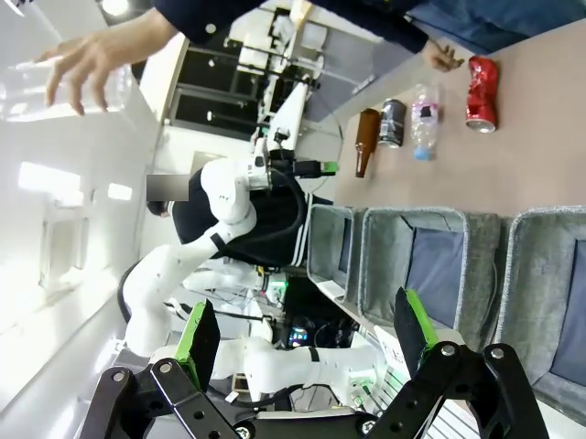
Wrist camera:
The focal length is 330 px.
Which sits further from the lens, the spot at pixel (383,376) or the spot at pixel (27,353)? Tell me briefly. Farther: the spot at pixel (27,353)
How far from the camera would you say the spot at pixel (543,157) is? (Unit: cm) A rough figure will do. Tell me briefly. It's about 37 cm away.
I'm wondering how far the spot at pixel (27,353) is from the spot at pixel (399,188). (Unit: cm) A rough figure will do. Tell me briefly. 292 cm or so.
